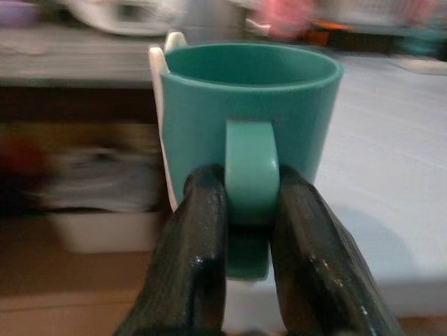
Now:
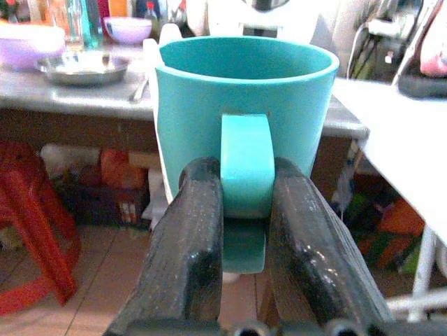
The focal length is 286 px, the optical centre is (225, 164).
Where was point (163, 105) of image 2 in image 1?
on the gripper
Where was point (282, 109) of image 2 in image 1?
moved
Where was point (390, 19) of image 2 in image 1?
out of view
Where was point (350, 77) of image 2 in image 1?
hidden
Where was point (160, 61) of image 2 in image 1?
on the gripper
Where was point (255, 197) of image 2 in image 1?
moved
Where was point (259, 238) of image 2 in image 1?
on the gripper
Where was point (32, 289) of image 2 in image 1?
out of view
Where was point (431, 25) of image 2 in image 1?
out of view
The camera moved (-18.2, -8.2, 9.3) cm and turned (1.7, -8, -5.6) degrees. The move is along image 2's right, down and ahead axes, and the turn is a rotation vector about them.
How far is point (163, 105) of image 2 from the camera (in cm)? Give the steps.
In image 1: it moves with the camera, so can't triangulate
Depth ≈ 10.2 cm
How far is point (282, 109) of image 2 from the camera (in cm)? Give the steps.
In image 1: it moved, so can't triangulate
Depth ≈ 9.0 cm
